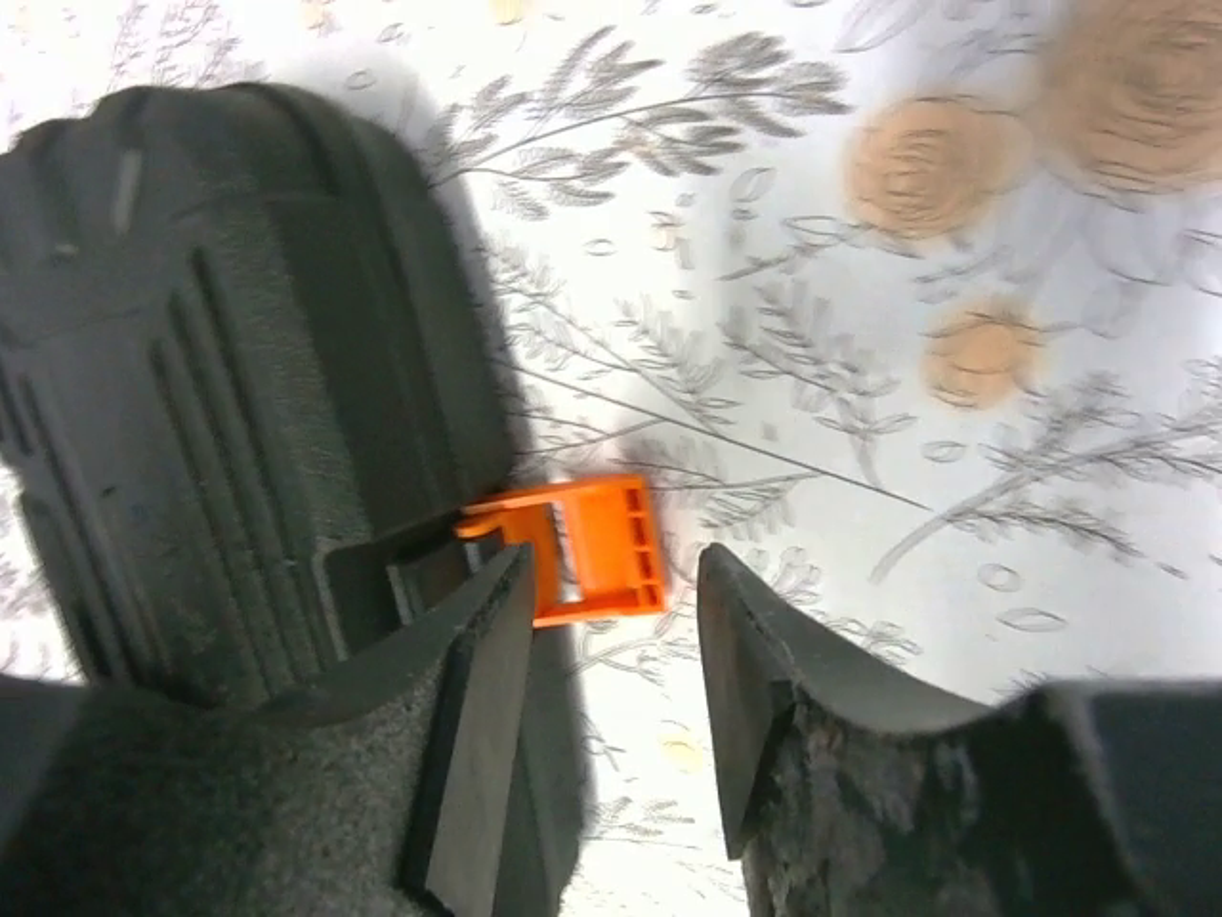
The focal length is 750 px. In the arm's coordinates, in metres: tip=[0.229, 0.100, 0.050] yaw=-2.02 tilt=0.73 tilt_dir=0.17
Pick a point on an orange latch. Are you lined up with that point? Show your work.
Orange latch: pixel (604, 511)
Where the gripper would land if lowered straight down: (700, 494)
Gap right in the image ≈ -0.024 m
Gap up in the image ≈ -0.006 m
Image right, in the arm's axes = (cos(yaw), sin(yaw)) = (cos(-2.02), sin(-2.02)) = (-0.434, -0.901)
Image up, in the arm's axes = (-sin(yaw), cos(yaw)) = (0.901, -0.434)
Move = gap right × image right + gap up × image up = -0.024 × (-0.434, -0.901) + (-0.006) × (0.901, -0.434) = (0.005, 0.024) m
Goal = tip + move = (0.229, 0.100) + (0.005, 0.024) = (0.234, 0.124) m
Length of the move = √(0.005² + 0.024²) = 0.025 m
Lined up (within 0.02 m)? 0.025 ≥ 0.02, so no
